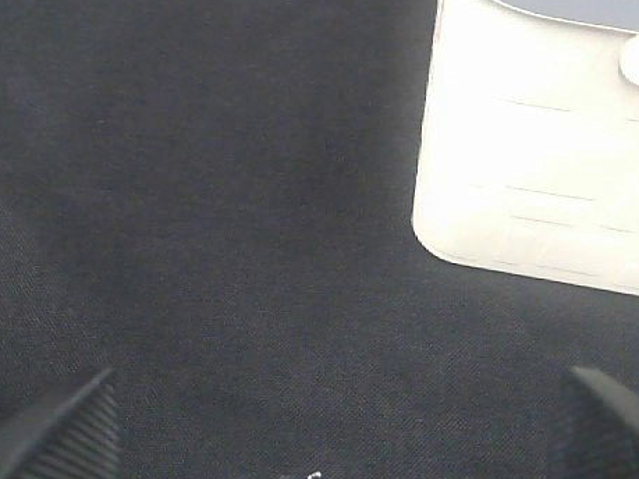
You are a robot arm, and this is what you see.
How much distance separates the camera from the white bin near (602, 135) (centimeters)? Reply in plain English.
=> Seen from the camera, the white bin near (602, 135) lies at a depth of 31.9 cm.
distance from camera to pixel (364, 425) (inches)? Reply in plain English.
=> Pixel (364, 425) appears at a camera distance of 14.6 in.
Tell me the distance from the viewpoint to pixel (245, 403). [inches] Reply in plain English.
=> The z-distance from the camera to pixel (245, 403) is 14.8 in.
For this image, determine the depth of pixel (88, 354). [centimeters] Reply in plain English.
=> From the lens, pixel (88, 354) is about 38.8 cm away.
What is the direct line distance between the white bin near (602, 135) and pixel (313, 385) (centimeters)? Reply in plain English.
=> The estimated distance from pixel (313, 385) to the white bin near (602, 135) is 19.6 cm.
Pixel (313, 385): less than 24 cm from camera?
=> no
